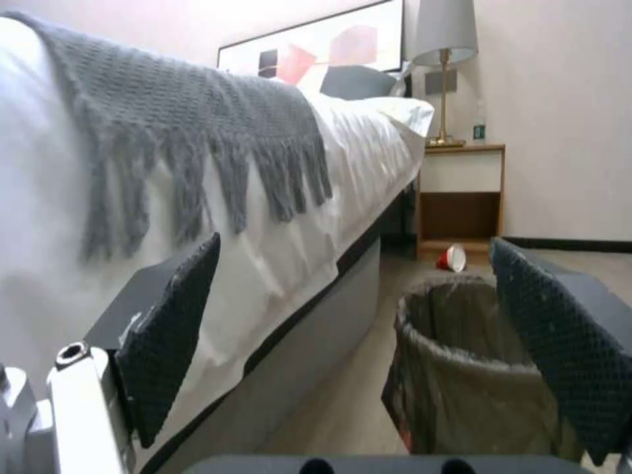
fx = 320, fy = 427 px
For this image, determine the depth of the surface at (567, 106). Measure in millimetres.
1463 millimetres
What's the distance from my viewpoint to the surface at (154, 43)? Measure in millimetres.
2299 millimetres
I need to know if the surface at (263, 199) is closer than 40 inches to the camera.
Yes
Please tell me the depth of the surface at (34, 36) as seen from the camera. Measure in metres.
0.23 metres
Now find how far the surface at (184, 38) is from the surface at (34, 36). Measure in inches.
89 inches
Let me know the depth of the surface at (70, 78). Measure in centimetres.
23 centimetres
